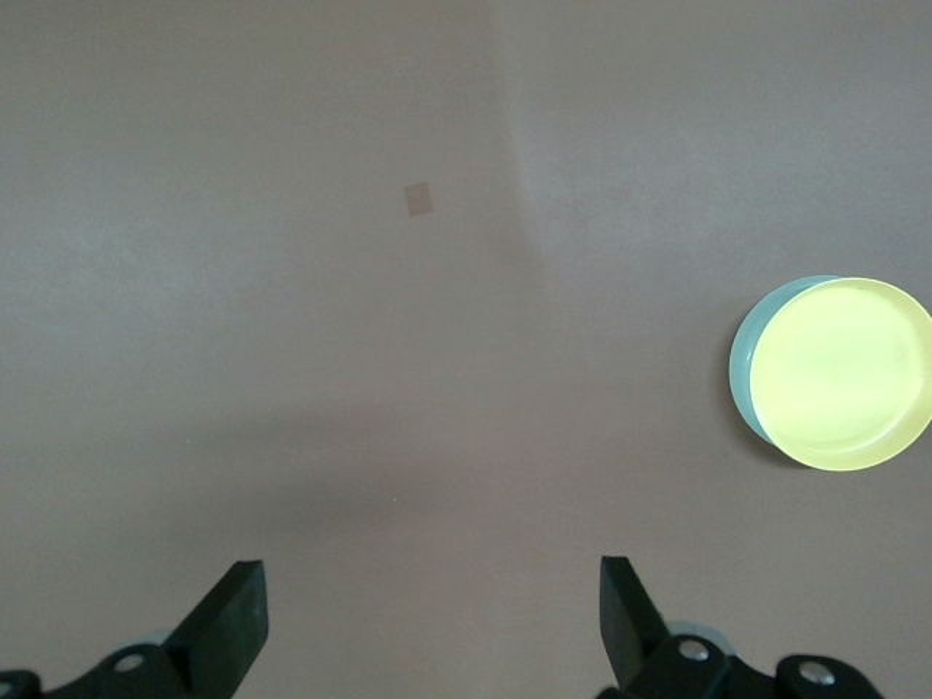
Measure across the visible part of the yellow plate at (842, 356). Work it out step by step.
Real size ≈ 18.5 cm
Edge pixels: (840, 278), (840, 469)
Size in pixels = 469 - 278 = 191 px
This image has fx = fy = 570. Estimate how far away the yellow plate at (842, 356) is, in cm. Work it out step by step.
Distance from the camera = focal length · real size / size in pixels = 570 · 18.5 / 191 = 55.2 cm
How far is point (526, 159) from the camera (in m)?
0.540
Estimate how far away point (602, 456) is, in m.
0.571
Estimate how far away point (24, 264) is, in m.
0.559
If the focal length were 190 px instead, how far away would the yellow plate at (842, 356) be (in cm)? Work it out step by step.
Distance from the camera = focal length · real size / size in pixels = 190 · 18.5 / 191 = 18.4 cm
